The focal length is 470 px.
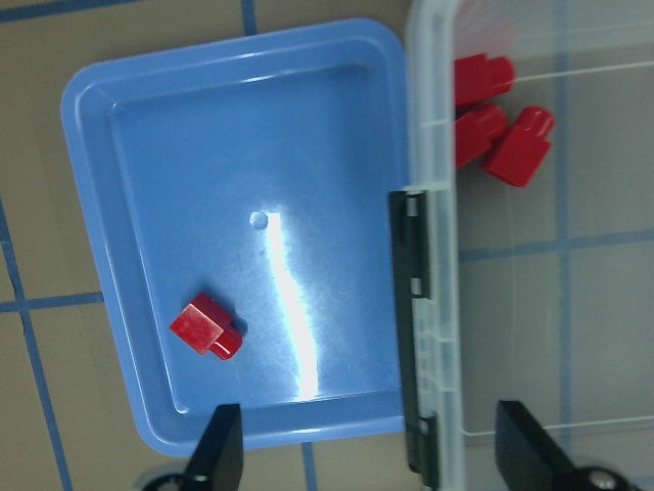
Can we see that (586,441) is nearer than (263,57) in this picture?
No

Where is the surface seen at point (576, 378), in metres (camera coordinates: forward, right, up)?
(0.419, 0.219, -0.117)

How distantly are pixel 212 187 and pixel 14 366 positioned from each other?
0.252 metres

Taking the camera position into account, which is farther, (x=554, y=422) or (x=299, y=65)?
(x=554, y=422)

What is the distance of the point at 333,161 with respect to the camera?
0.387 m

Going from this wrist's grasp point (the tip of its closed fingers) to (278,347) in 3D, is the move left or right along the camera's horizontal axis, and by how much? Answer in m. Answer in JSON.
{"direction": "left", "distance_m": 0.058}

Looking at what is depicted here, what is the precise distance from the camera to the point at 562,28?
0.359 metres

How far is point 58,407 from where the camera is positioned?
441 mm

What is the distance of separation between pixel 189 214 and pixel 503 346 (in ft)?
0.964

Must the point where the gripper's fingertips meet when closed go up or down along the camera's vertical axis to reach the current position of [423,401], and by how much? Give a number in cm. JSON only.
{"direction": "down", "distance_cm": 2.6}

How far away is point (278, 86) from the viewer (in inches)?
14.77

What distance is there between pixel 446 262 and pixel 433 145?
56 mm

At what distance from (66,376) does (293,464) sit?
22.5cm

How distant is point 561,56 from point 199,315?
35.1 cm

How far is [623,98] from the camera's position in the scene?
372 millimetres

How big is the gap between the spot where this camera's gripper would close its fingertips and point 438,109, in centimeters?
13.8

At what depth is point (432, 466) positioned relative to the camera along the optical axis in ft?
0.843

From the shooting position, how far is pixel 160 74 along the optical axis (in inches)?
14.09

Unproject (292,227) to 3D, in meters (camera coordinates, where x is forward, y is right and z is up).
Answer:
(0.400, -0.031, 0.017)

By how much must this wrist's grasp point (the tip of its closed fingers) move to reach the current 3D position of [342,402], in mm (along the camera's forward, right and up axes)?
(266, -1, -82)

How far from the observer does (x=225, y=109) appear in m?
0.380

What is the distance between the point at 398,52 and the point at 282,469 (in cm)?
37.7

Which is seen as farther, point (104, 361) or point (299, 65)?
point (104, 361)

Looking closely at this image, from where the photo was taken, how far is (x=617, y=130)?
377 mm

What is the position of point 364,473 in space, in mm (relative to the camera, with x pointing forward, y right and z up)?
(445, 32, -212)
